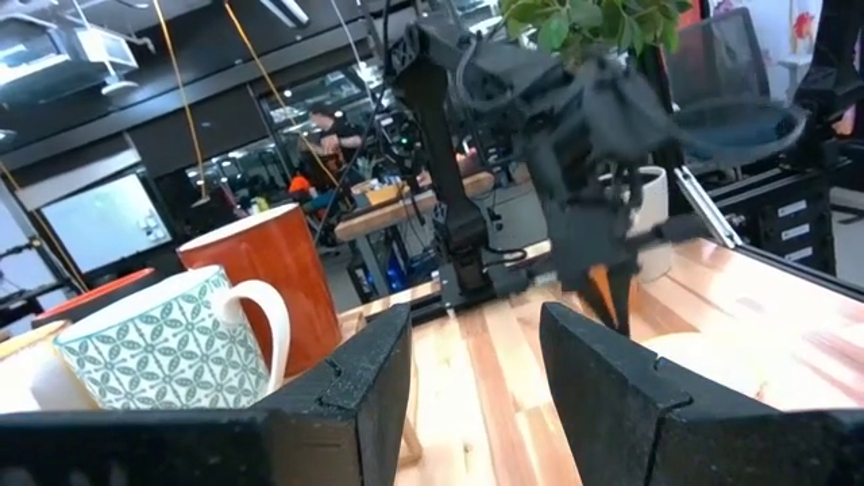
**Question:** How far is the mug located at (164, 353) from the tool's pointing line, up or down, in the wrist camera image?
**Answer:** down: 6.9cm

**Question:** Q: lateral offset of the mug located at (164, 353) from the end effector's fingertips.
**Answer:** left: 14.7cm

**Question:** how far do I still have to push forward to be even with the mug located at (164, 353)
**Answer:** 8.9cm

